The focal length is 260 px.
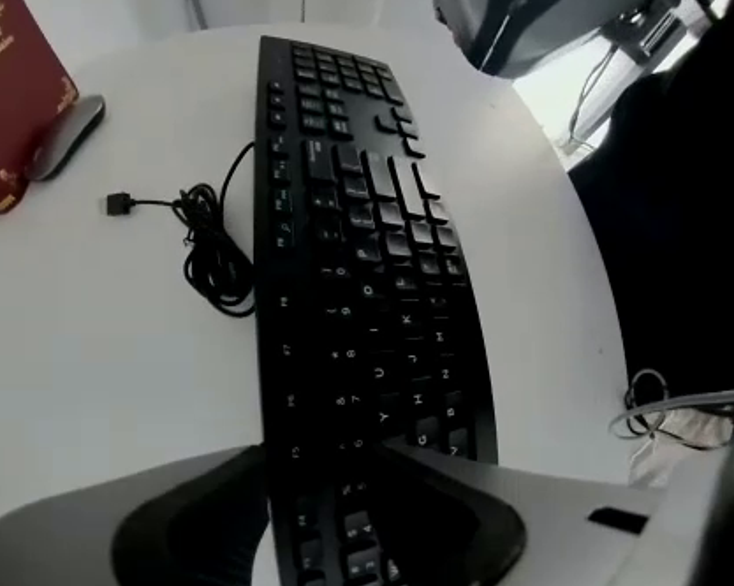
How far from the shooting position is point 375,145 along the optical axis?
149mm

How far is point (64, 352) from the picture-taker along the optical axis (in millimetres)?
103

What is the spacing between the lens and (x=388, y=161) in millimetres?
149

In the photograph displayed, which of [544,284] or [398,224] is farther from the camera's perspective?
[544,284]

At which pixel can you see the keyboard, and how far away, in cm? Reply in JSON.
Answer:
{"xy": [359, 280], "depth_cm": 12.3}

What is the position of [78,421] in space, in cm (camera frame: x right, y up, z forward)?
(-17.8, -8.2, 9.5)

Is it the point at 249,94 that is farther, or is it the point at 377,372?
the point at 249,94

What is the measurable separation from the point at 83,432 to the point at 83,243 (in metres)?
0.14

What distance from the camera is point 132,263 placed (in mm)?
133

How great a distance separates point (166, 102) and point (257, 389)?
278 millimetres

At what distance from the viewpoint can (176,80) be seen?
0.19 meters

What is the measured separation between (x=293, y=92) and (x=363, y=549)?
0.834 feet

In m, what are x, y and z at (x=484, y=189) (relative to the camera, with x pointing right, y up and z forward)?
(0.101, 0.087, 0.217)

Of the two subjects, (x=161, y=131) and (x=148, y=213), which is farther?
(x=161, y=131)

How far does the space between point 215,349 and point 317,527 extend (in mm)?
106

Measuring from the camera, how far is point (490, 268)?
0.19 metres

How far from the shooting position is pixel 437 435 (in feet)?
0.38

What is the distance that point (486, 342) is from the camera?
0.565 ft
